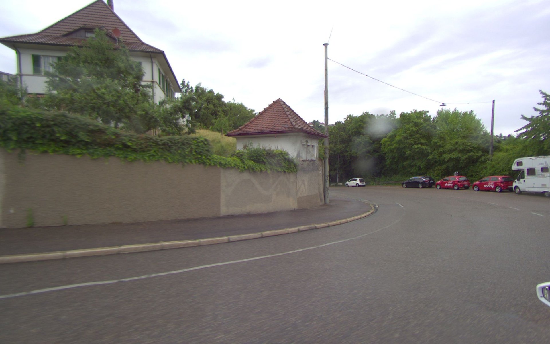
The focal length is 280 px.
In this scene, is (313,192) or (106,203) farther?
(313,192)

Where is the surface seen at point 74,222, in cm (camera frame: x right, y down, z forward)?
(-513, 118, 715)

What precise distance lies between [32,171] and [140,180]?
7.71ft

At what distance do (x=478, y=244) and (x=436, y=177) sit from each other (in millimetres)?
35771

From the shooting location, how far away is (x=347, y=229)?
9.03 meters

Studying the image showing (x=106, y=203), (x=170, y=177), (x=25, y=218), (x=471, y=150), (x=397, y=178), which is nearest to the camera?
(x=25, y=218)

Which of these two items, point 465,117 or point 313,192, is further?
point 465,117

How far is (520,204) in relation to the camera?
1579 centimetres

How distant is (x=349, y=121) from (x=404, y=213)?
1836 inches

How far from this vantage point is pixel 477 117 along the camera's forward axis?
6341cm

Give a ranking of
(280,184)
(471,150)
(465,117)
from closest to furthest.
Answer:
(280,184)
(471,150)
(465,117)

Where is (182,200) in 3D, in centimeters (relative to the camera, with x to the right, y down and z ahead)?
(-302, 80, 898)

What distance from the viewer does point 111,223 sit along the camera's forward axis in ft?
25.1

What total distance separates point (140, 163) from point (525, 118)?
33983 millimetres

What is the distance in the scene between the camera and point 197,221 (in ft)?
28.6

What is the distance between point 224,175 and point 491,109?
113ft

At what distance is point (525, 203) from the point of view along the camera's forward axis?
650 inches

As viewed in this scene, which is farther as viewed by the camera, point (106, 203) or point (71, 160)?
point (106, 203)

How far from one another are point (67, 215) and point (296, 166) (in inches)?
374

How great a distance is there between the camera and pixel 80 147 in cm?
726

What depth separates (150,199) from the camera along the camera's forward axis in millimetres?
8313

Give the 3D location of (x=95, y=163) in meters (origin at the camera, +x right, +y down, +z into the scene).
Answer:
(-4.79, -0.27, 7.44)

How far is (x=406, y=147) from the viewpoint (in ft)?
140
